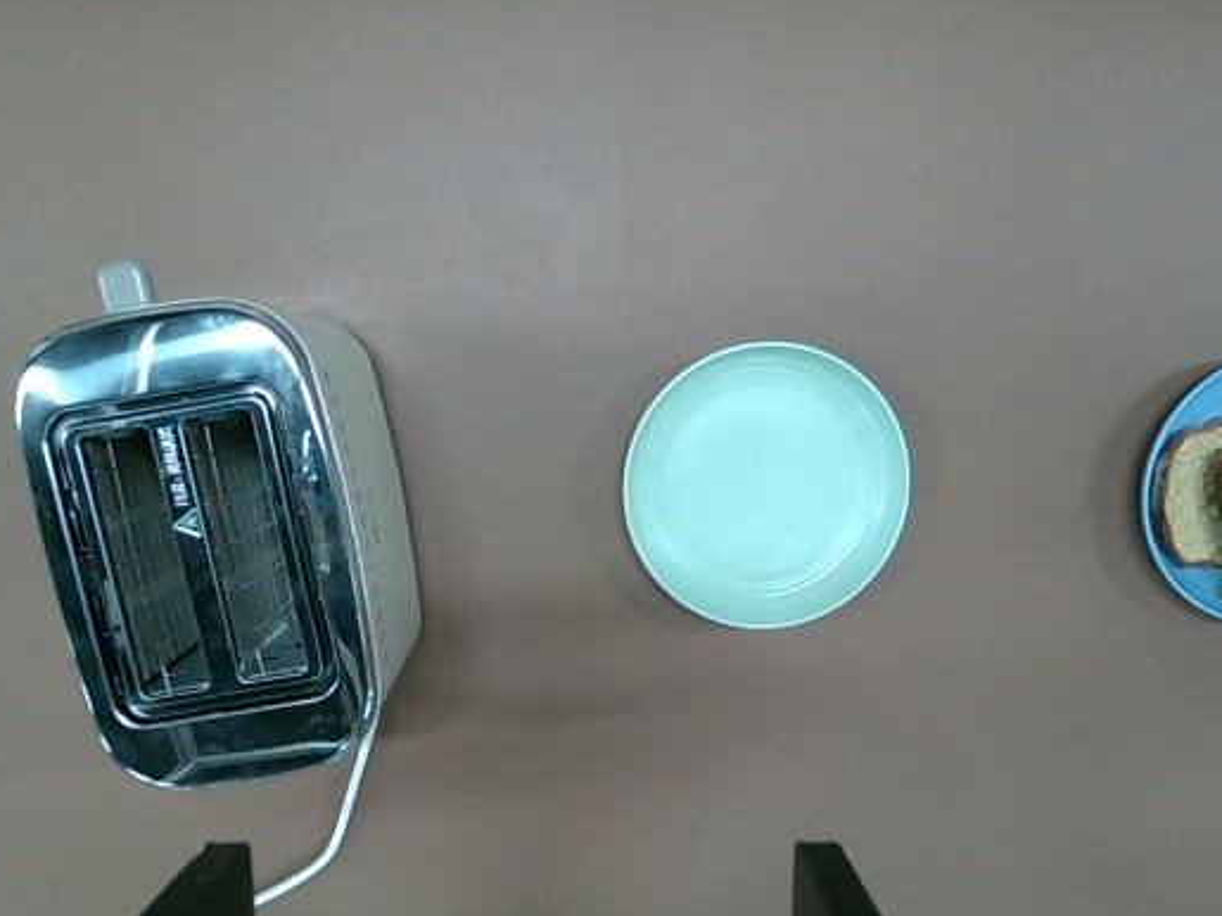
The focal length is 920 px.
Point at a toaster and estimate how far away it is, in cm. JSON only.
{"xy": [214, 482], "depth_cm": 47.4}
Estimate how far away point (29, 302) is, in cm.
61.4
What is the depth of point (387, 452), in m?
0.607
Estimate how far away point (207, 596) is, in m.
0.469
